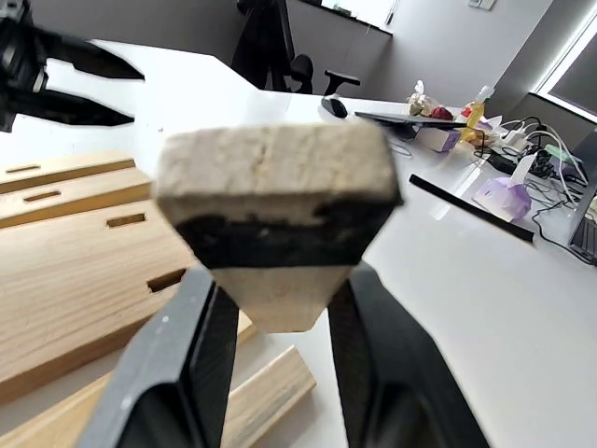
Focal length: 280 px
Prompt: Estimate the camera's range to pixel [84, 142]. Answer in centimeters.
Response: 38.1 centimeters

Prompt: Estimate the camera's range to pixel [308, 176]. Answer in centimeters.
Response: 4.2 centimeters

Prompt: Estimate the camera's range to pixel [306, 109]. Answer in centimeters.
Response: 78.0 centimeters

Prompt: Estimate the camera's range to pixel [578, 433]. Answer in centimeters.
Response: 28.1 centimeters

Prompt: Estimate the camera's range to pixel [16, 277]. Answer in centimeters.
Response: 20.6 centimeters

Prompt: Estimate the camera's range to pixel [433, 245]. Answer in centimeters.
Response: 46.2 centimeters

